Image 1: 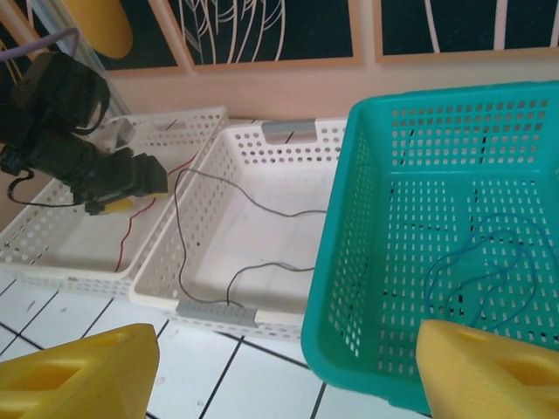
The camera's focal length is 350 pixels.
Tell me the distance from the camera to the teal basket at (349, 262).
~32.5 cm

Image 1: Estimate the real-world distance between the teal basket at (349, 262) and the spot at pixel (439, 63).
~32.8 cm

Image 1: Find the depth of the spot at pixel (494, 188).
~41.9 cm

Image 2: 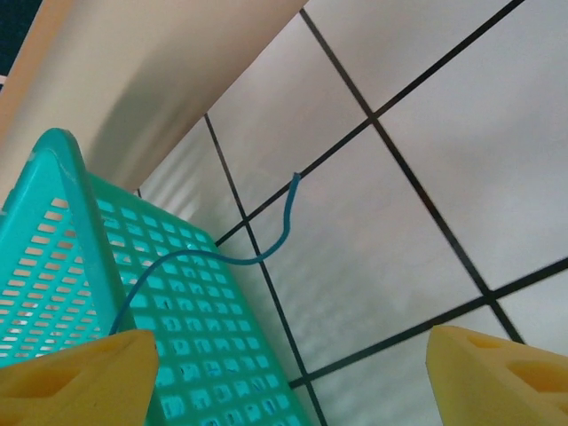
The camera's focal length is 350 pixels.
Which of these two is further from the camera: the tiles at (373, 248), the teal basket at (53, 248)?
the teal basket

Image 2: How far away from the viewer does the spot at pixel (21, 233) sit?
~19.8 cm

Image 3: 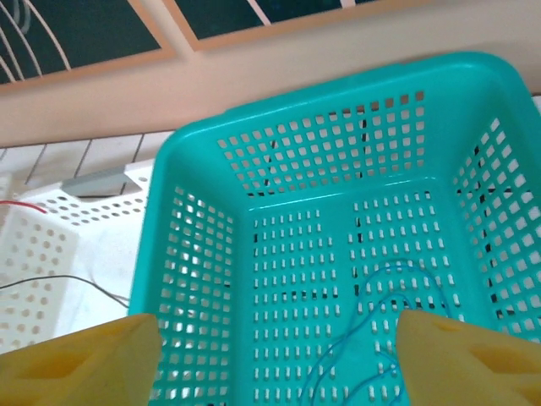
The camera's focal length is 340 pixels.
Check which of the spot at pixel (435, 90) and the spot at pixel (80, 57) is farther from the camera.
the spot at pixel (80, 57)

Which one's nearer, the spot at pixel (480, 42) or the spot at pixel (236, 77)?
the spot at pixel (480, 42)

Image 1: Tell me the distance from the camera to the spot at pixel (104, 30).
~67.7 cm

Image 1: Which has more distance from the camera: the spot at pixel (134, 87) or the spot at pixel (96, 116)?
the spot at pixel (134, 87)

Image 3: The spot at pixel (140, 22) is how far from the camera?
~31.2 cm

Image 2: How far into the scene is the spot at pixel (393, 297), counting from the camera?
~16.2 cm

